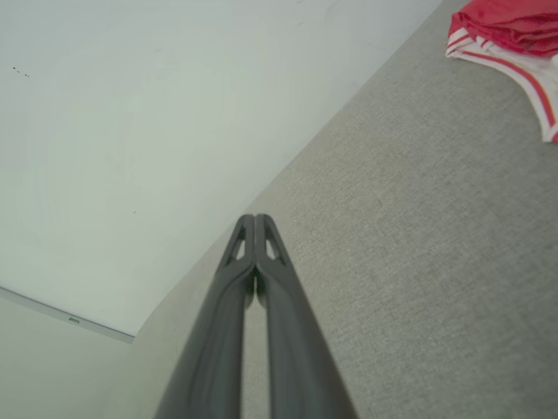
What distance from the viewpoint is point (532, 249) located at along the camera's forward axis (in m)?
0.152

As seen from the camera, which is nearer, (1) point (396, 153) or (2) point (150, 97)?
(1) point (396, 153)

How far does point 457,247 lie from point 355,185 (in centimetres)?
11.6

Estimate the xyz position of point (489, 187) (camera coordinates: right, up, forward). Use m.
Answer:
(0.128, 0.013, 0.183)

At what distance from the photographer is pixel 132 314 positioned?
3.353 ft

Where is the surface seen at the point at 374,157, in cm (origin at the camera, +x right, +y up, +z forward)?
(9.0, 5.0, 28.2)

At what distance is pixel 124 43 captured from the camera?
520 mm

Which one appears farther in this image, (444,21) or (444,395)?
(444,21)

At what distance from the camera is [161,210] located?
2.450ft

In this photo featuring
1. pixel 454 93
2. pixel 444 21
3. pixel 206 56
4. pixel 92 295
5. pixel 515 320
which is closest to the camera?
pixel 515 320

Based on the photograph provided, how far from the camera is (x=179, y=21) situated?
50.7 cm

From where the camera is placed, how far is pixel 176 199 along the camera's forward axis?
0.729 metres

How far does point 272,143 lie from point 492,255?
53.9cm

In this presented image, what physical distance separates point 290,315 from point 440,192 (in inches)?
7.21

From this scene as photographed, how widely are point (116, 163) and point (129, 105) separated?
15.6 cm

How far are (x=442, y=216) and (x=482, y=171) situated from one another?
3.7 centimetres

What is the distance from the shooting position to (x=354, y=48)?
55.4 cm

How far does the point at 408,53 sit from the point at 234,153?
16.18 inches

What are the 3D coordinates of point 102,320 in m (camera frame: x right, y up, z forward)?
(-0.692, -0.435, 1.047)

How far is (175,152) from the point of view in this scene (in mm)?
654

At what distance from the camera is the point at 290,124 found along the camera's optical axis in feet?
2.074

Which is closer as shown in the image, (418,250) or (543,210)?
(543,210)

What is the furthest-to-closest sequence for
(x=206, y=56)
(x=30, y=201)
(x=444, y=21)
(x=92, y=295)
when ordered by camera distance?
(x=92, y=295)
(x=30, y=201)
(x=206, y=56)
(x=444, y=21)
